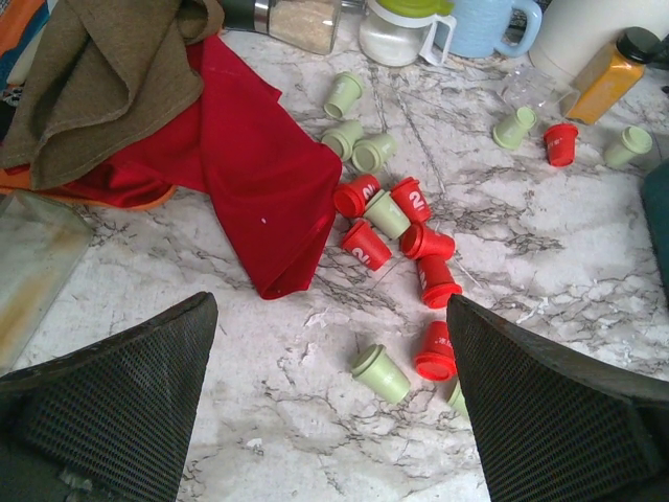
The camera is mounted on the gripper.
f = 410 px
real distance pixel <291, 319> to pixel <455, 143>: 0.28 m
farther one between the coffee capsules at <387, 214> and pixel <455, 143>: Pixel <455, 143>
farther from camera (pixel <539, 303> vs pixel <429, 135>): Pixel <429, 135>
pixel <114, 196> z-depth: 0.35 m
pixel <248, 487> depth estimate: 0.30 m
